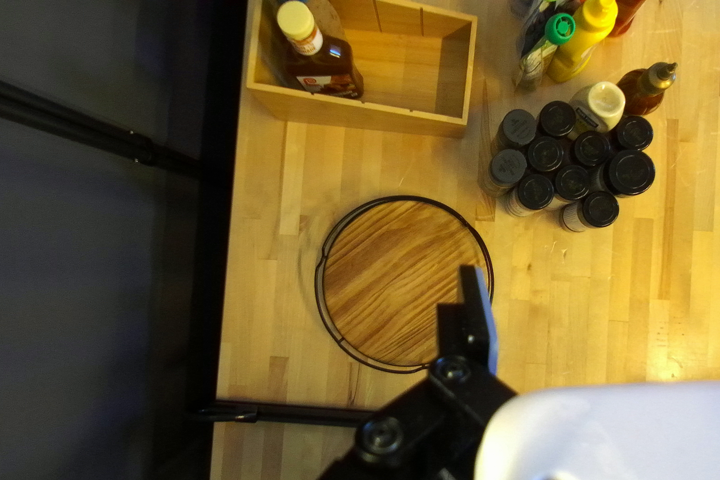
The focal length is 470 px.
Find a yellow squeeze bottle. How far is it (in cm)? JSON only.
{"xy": [584, 46], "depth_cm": 57.0}
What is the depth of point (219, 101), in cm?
90.2
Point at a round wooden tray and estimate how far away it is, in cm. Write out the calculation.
Position in the image: (397, 247)
Endpoints: (337, 342), (457, 213)
Size in pixels = sqrt((457 - 337)**2 + (342 - 213)**2) = 176 px
True size ~ 24.5 cm
Depth = focal length * true size / size in pixels = 470 * 24.5 / 176 = 65.4 cm
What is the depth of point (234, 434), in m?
0.669
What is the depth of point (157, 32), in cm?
74.0
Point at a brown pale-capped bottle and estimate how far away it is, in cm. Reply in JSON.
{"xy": [643, 84], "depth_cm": 53.6}
